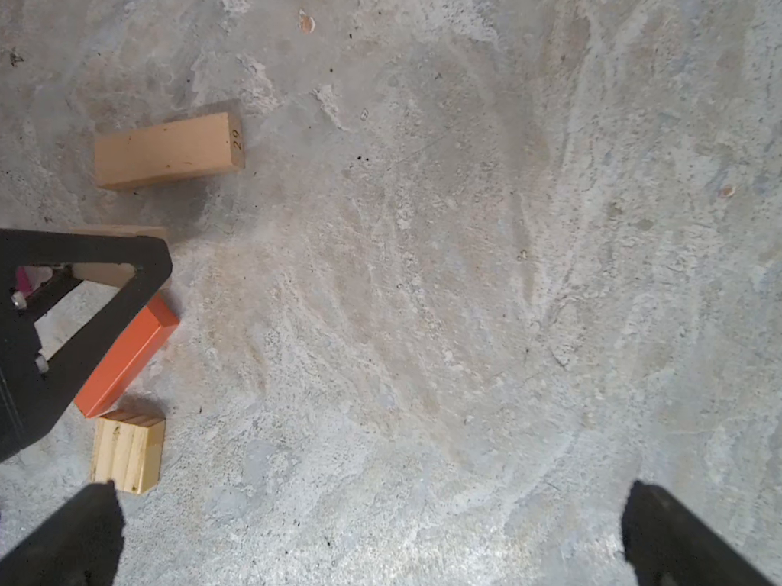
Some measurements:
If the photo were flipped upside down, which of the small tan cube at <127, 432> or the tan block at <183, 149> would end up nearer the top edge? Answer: the small tan cube
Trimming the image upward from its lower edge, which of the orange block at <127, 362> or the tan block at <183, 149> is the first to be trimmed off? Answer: the orange block
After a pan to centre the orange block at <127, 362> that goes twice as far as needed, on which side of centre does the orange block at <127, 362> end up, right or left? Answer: right
